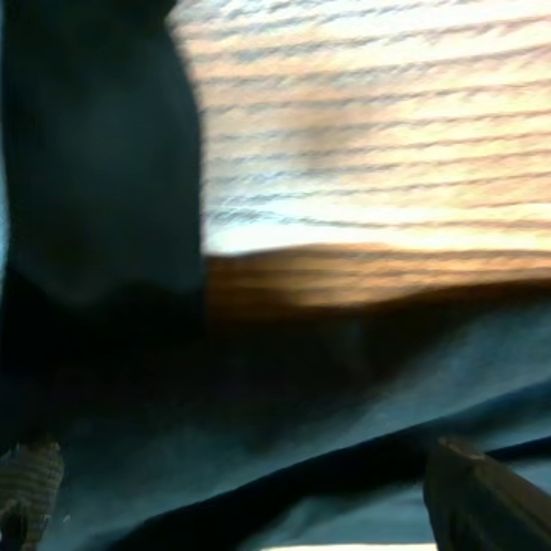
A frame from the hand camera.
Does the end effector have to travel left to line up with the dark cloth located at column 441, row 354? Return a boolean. False
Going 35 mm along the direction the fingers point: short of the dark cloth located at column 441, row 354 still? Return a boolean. True
